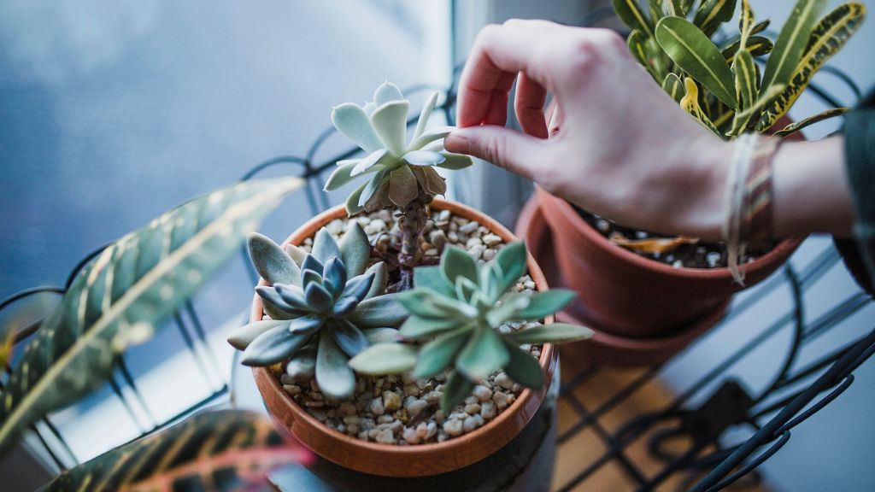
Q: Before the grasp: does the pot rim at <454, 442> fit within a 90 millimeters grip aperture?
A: Nope.
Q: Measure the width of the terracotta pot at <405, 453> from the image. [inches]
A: 4.9 inches wide.
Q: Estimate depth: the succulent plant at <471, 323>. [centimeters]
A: That's 34.3 centimeters.
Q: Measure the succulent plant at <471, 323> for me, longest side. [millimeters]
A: It measures roughly 91 millimeters.
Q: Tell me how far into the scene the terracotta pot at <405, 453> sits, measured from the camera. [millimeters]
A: The depth is 368 millimeters.
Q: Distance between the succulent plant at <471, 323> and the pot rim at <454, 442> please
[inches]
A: 2.4 inches
